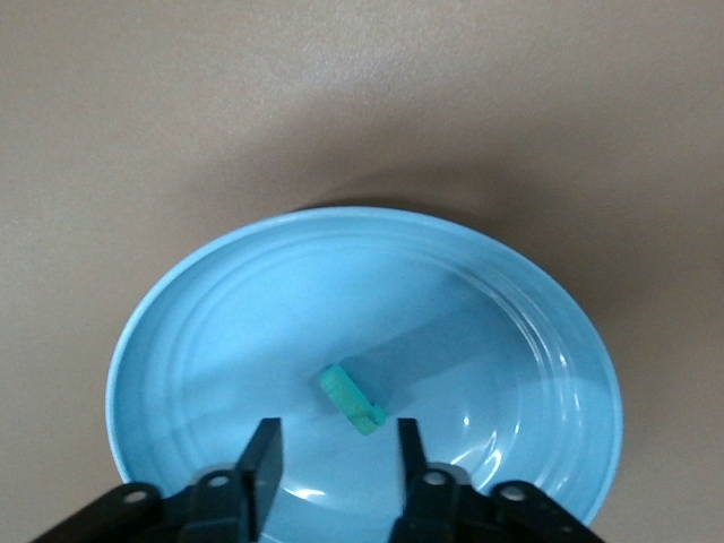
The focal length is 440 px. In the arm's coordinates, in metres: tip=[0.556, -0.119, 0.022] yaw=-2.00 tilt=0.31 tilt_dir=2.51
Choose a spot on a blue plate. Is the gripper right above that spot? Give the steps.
Blue plate: pixel (226, 317)
Spot straight below the gripper: (342, 415)
Gap right in the image ≈ -0.046 m
Gap up in the image ≈ 0.040 m
Image right, in the arm's axes = (cos(yaw), sin(yaw)) = (cos(-2.00), sin(-2.00)) = (-0.416, -0.909)
Image up, in the arm's axes = (-sin(yaw), cos(yaw)) = (0.909, -0.416)
Move = gap right × image right + gap up × image up = -0.046 × (-0.416, -0.909) + 0.040 × (0.909, -0.416) = (0.055, 0.025) m
Target = tip + move = (0.556, -0.119) + (0.055, 0.025) = (0.611, -0.094) m
Length of the move = √(0.055² + 0.025²) = 0.060 m
Lined up (within 0.02 m)? 0.060 ≥ 0.02, so no
